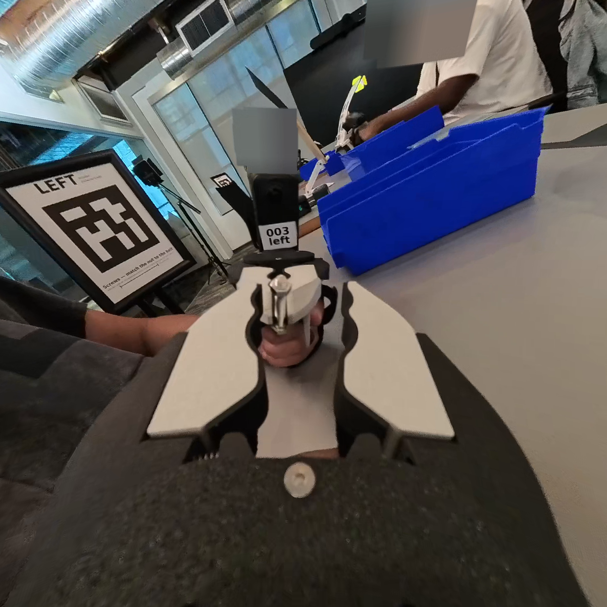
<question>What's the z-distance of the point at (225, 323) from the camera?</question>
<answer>9.6 centimeters</answer>
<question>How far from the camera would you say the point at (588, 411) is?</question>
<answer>14.3 centimeters</answer>
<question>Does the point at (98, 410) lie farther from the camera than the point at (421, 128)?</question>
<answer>No</answer>
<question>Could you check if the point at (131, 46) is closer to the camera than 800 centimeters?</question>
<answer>Yes</answer>
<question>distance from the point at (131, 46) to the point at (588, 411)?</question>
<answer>559.5 centimeters</answer>
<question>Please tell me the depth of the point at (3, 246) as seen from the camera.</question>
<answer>301.6 centimeters</answer>
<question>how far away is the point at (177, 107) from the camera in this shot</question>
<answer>425.9 centimeters</answer>
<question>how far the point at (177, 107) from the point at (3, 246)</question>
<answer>322.1 centimeters</answer>
